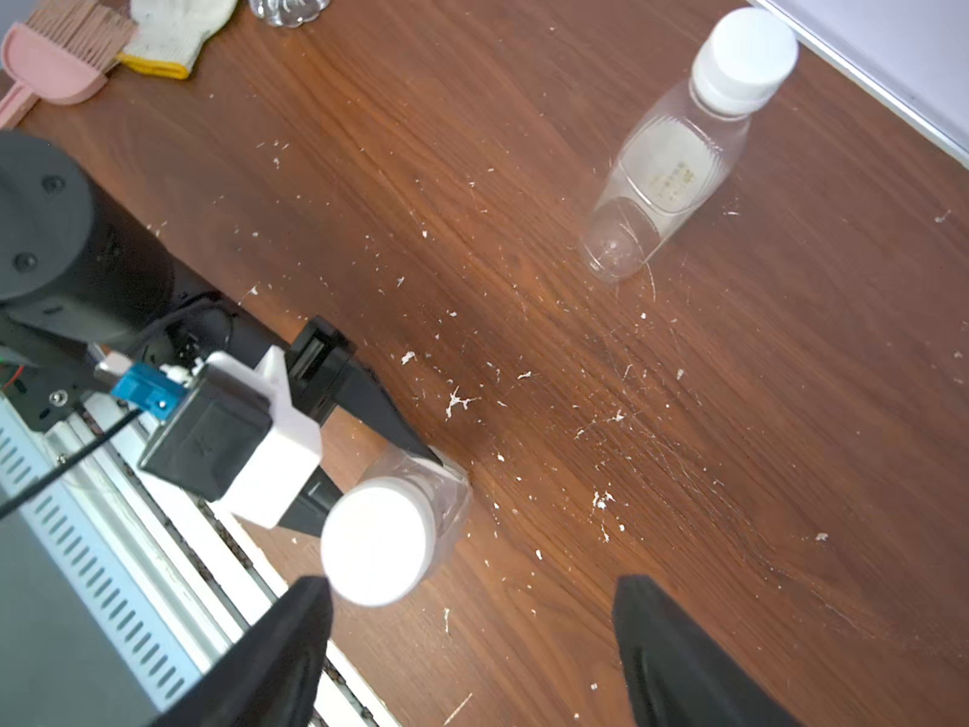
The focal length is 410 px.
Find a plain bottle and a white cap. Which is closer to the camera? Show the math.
Plain bottle: pixel (680, 152), depth: about 23.3 cm
White cap: pixel (745, 62), depth: about 19.2 cm
Depths: 19.2 < 23.3
Closer to the camera: white cap
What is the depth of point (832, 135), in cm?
42.5
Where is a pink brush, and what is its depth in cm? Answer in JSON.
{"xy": [58, 54], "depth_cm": 41.8}
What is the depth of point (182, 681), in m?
0.317
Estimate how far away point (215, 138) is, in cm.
41.6
